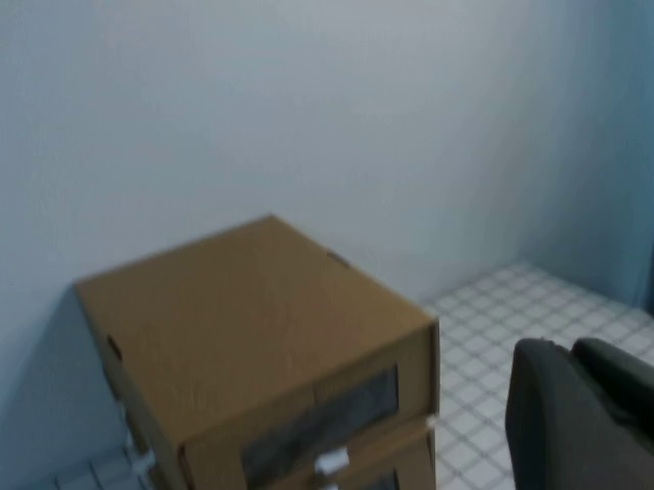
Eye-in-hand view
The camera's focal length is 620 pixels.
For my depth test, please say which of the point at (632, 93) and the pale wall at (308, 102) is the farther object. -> point at (632, 93)
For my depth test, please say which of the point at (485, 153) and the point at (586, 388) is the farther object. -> point at (485, 153)
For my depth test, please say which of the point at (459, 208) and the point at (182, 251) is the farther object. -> point at (459, 208)
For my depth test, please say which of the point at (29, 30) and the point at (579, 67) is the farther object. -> point at (579, 67)
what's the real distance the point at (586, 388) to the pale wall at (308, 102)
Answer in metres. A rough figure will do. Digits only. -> 0.74
